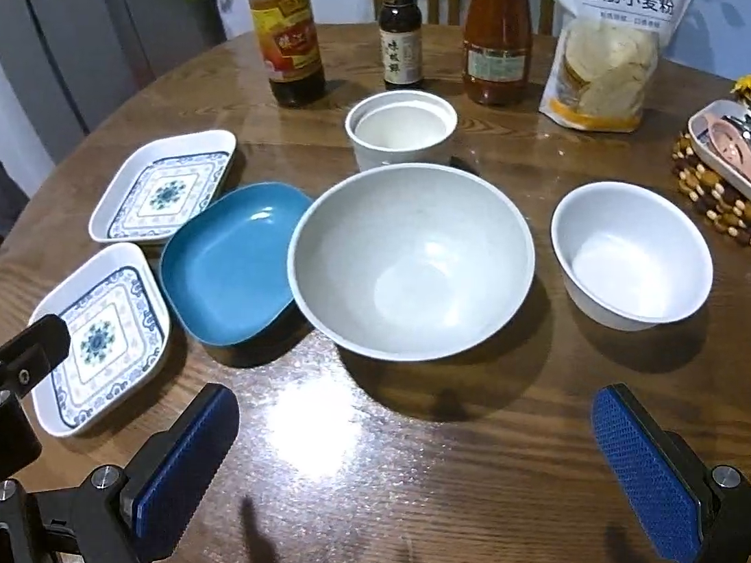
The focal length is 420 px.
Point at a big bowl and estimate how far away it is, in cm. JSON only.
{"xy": [410, 260], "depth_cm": 29.5}
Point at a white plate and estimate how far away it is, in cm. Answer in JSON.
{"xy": [166, 183], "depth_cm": 37.4}
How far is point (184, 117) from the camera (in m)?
0.459
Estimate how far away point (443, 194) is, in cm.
28.1
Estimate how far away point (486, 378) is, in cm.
24.8
